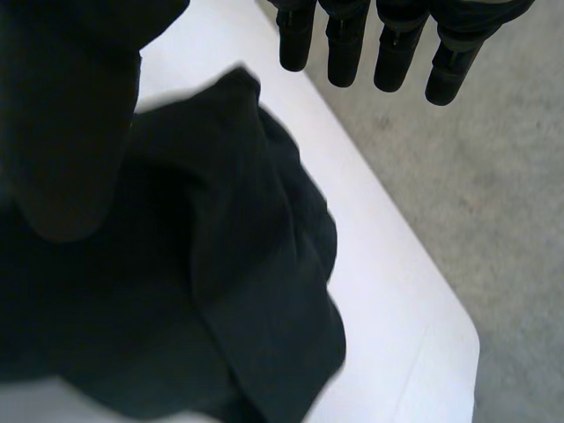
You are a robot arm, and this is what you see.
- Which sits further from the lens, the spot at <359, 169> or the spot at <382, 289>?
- The spot at <359, 169>
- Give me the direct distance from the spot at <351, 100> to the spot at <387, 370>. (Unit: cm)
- 48.6 cm
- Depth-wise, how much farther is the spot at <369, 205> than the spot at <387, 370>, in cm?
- 21.2 cm
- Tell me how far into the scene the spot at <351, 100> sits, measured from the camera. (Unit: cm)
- 67.8 cm
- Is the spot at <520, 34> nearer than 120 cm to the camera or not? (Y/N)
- Y
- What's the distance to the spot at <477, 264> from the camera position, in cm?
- 63.5 cm
